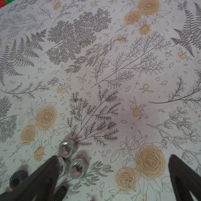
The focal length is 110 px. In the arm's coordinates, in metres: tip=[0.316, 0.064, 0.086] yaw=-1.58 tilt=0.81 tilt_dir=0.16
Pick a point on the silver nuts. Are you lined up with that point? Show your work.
Silver nuts: at (66, 148)
Where the gripper would land, going straight down: (123, 153)
Offset right in the image ≈ -0.086 m
Offset up in the image ≈ 0.005 m
Image right, in the arm's axes = (cos(yaw), sin(yaw)) = (cos(-1.58), sin(-1.58)) = (-0.009, -1.000)
Image up, in the arm's axes = (-sin(yaw), cos(yaw)) = (1.000, -0.009)
Move = offset right × image right + offset up × image up = -0.086 × (-0.009, -1.000) + 0.005 × (1.000, -0.009) = (0.006, 0.086) m
Target = tip + move = (0.316, 0.064) + (0.006, 0.086) = (0.322, 0.150) m
Length of the move = √(0.006² + 0.086²) = 0.086 m
Lined up (within 0.02 m)? 0.086 ≥ 0.02, so no
